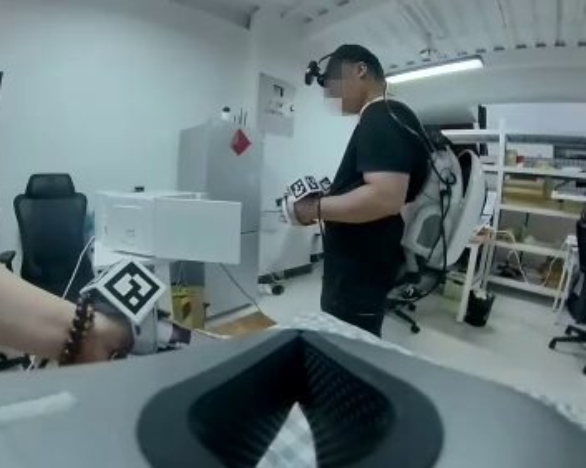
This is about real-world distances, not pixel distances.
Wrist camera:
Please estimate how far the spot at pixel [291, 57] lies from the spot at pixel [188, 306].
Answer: ~2417 mm
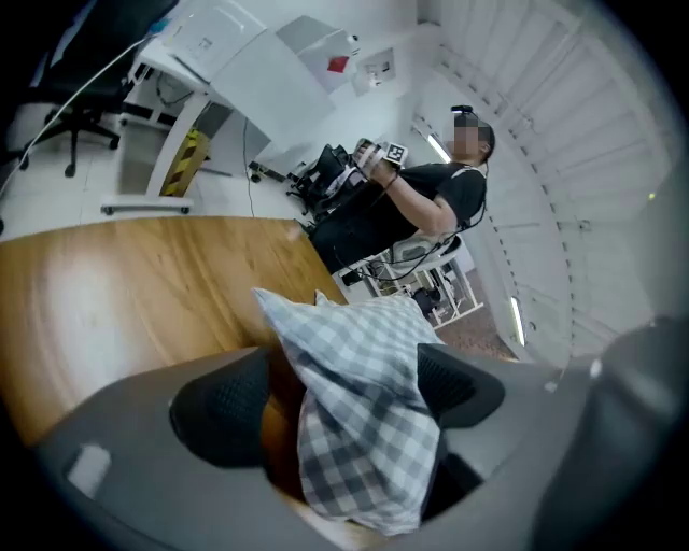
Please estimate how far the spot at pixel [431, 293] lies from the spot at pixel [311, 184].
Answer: ~2282 mm
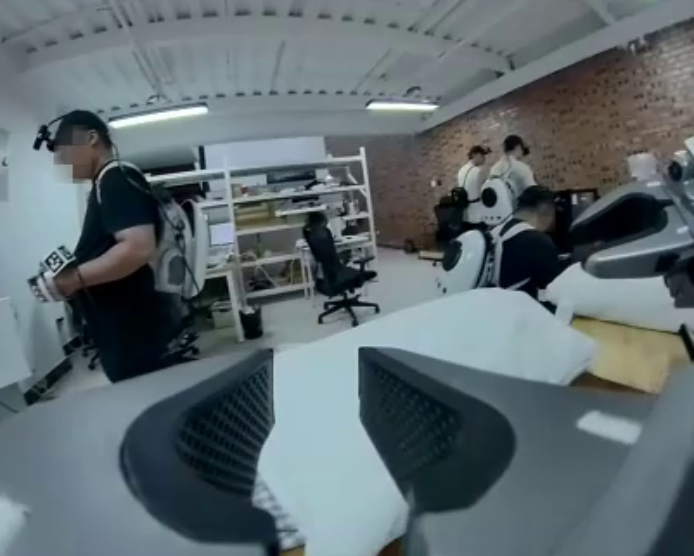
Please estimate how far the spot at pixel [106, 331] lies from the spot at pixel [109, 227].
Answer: ~392 mm
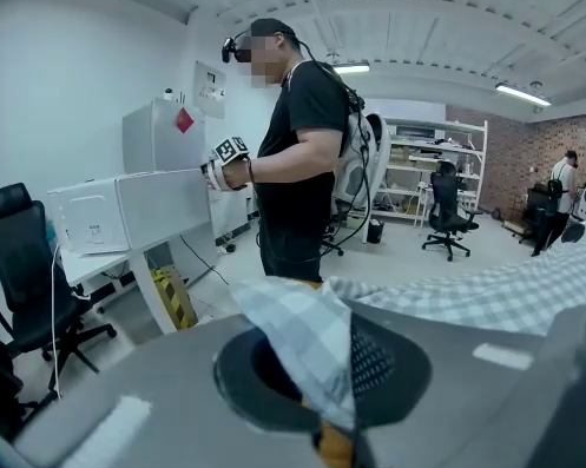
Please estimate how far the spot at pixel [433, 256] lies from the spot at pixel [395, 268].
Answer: ~513 mm
